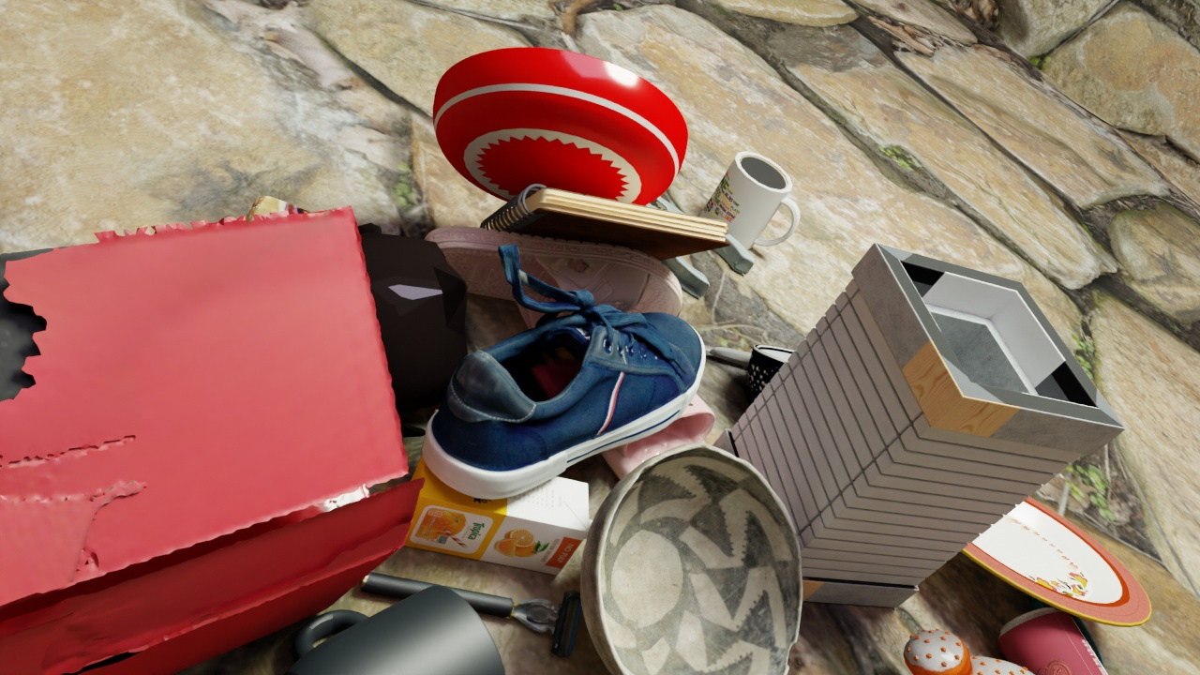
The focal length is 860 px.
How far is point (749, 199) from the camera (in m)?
0.974
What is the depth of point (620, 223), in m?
0.741
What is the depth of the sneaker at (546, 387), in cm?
62.4
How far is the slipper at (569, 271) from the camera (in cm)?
74.3
